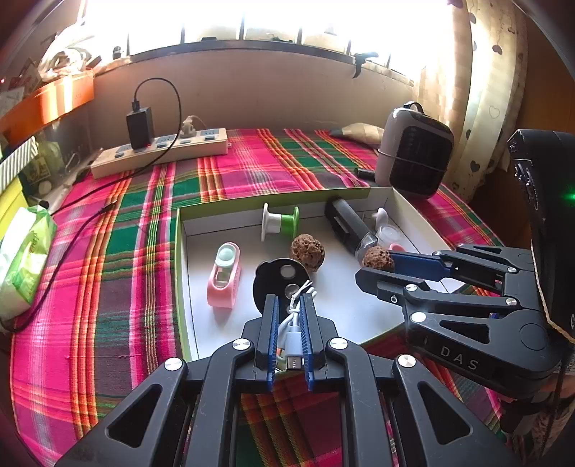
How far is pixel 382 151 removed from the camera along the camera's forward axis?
272 millimetres

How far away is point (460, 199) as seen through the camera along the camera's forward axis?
36.4 centimetres

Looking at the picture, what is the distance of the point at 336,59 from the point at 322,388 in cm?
63.6

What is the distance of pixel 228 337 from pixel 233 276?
4.2cm

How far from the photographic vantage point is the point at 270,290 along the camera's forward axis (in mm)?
141

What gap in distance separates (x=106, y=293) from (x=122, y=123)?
0.460 meters

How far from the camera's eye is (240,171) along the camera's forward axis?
28.8 cm

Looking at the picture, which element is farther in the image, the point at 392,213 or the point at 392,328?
the point at 392,213

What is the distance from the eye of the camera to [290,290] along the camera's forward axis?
0.446 ft

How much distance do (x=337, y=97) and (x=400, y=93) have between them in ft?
0.757

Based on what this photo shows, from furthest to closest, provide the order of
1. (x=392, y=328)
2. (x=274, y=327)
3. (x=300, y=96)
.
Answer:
(x=300, y=96) → (x=392, y=328) → (x=274, y=327)

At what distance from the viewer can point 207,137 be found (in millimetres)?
317

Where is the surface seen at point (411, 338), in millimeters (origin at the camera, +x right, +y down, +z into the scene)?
(58, 44, 86)

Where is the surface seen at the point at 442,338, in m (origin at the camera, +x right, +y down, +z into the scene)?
(0.065, 0.039, 0.070)

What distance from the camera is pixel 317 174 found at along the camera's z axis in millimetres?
308

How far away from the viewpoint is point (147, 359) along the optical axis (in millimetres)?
116

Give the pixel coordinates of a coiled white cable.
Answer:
[293, 327]

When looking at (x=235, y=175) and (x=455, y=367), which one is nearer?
(x=455, y=367)
